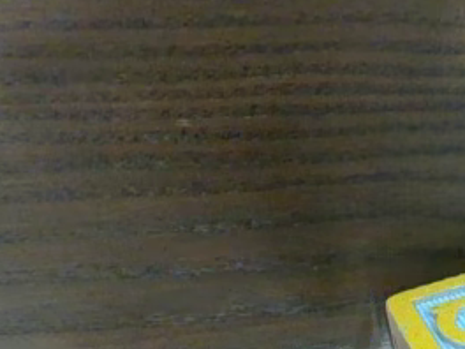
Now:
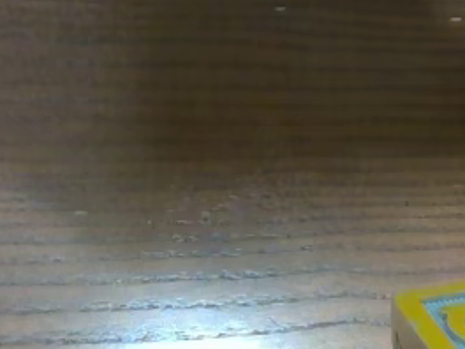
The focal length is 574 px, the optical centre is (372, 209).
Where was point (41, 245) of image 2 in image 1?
out of view
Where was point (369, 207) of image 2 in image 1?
[452, 111]
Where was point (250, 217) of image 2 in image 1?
[259, 129]
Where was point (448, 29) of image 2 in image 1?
out of view
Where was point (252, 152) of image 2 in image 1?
[259, 15]
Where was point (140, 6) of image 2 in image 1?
out of view
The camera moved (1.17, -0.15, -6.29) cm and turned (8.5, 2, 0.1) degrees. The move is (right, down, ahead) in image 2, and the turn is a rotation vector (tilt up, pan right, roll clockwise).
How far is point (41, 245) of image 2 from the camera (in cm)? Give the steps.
Match in image 1: out of view, so can't triangulate
Depth by eye ≈ 14.4 cm
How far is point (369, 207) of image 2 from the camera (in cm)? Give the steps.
Match in image 1: (452, 111)
Lens distortion: small
Corrected for the turn = (452, 111) rotated by (-8.5, -2, -0.1) degrees = (431, 197)
Shift in x = 431 − 369 = 62 px
Pixels from centre = 431 − 372 = 59 px
Depth = (focal length × move right − pixels from centre × move ahead) / shift = (574 × 1.17 − 59 × (-6.29)) / 62 = (671.58 − (-371.11)) / 62 = 1042.69 / 62 = 16.8 cm
